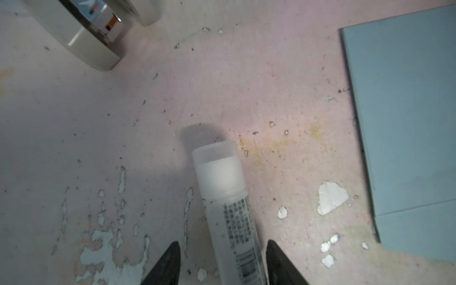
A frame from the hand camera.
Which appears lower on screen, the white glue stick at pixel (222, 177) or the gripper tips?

The gripper tips

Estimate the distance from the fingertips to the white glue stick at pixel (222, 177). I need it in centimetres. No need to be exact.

Approx. 4 centimetres

